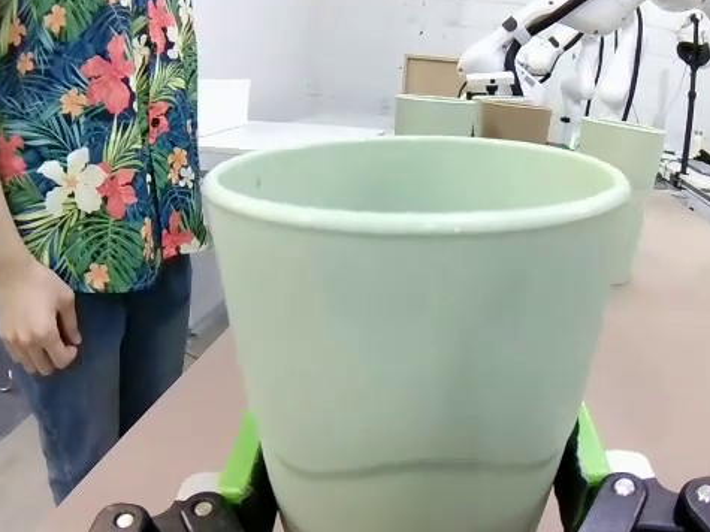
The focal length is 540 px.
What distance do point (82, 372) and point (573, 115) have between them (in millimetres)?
2783

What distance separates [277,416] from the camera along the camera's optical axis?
0.088 meters

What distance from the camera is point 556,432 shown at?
8.9 cm

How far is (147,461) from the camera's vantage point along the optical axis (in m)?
0.248

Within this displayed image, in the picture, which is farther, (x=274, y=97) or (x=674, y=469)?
(x=274, y=97)

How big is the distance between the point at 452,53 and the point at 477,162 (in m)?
3.671

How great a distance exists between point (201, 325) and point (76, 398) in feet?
5.434

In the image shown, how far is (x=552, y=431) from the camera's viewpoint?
0.286ft

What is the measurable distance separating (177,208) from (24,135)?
235 millimetres

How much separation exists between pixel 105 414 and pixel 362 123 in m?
2.586

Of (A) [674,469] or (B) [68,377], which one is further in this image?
(B) [68,377]

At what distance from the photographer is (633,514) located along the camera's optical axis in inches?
3.21

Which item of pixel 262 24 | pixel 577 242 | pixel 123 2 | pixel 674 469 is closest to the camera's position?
pixel 577 242

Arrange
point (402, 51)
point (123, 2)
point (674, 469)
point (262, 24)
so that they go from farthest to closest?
point (402, 51), point (262, 24), point (123, 2), point (674, 469)

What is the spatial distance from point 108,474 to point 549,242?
0.811 ft

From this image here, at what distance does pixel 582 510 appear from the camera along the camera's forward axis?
0.099 metres

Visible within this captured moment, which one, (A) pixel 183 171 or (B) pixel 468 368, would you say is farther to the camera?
(A) pixel 183 171

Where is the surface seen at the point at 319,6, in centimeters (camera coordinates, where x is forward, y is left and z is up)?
(345.5, 25.2, 179.2)

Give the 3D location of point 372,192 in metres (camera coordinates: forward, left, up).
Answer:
(0.134, -0.004, 0.018)

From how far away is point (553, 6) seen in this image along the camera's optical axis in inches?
31.62

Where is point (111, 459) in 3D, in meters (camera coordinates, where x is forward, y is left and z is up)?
(0.246, 0.124, -0.099)

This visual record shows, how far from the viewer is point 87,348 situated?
2.035 ft

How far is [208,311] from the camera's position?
2.307 meters
